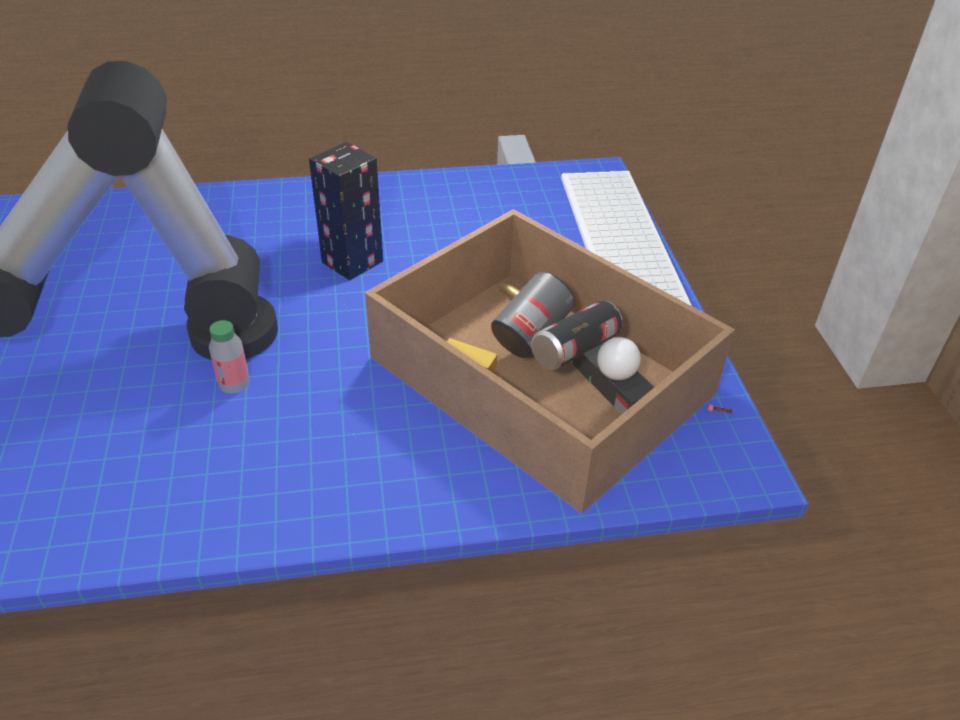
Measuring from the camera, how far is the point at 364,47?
4288 millimetres

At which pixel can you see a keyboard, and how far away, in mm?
(621, 227), 1507 mm

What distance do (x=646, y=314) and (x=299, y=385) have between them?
1.649 feet

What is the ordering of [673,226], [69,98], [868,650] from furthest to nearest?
1. [69,98]
2. [673,226]
3. [868,650]

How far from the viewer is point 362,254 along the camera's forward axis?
4.588 ft

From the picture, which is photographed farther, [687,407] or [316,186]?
[316,186]

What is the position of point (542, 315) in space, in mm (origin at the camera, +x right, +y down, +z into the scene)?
(87, -62, 1215)

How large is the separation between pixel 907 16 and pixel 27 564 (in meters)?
5.146

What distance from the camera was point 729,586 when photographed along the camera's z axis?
207.1 centimetres

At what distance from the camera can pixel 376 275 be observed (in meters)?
1.420

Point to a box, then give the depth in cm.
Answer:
(347, 209), 132.3 cm

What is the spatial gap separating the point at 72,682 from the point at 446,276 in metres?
1.286

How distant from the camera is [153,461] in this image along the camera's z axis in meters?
1.120

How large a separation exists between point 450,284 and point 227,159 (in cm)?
246.0

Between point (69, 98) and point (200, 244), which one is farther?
point (69, 98)

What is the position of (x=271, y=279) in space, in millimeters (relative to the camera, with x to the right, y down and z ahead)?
(-337, -130, 1406)

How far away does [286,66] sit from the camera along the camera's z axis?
411.1 centimetres

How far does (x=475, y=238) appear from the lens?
1.302 m

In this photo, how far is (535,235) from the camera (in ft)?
4.369
